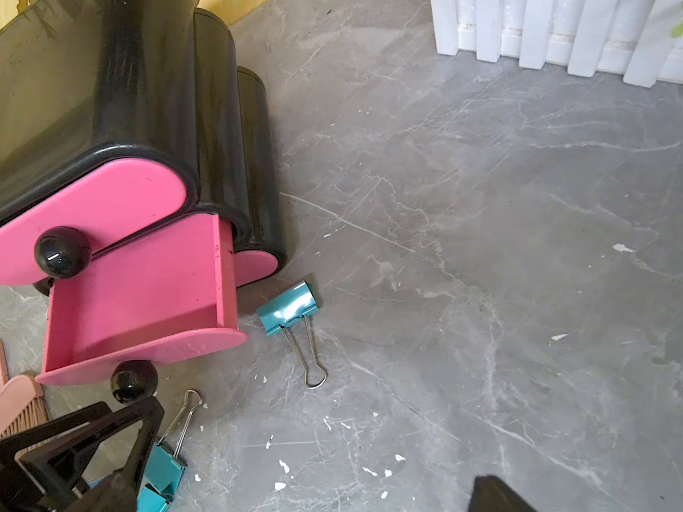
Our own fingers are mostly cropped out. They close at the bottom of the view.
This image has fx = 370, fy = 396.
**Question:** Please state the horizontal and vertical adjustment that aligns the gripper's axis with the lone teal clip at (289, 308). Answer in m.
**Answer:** 0.006 to the left, then 0.067 down

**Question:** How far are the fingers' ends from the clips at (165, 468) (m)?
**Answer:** 0.274

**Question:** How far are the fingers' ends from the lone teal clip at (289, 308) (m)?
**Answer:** 0.219

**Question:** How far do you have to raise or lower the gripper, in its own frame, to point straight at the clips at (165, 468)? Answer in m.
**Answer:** 0.192 down

